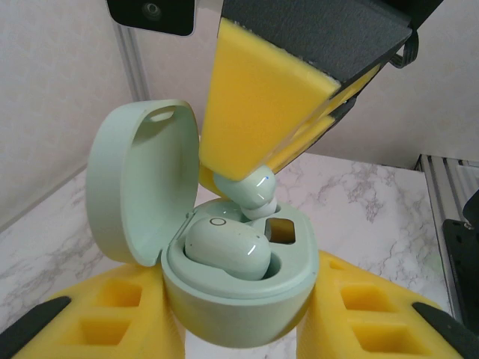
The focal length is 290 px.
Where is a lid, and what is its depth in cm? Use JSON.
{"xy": [138, 187], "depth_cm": 7.6}
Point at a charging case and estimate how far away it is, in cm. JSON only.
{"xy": [240, 304], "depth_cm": 5.7}
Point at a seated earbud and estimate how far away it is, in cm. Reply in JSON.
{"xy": [229, 250], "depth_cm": 6.5}
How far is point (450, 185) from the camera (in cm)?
56.3
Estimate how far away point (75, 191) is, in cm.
59.2
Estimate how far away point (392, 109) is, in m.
0.615
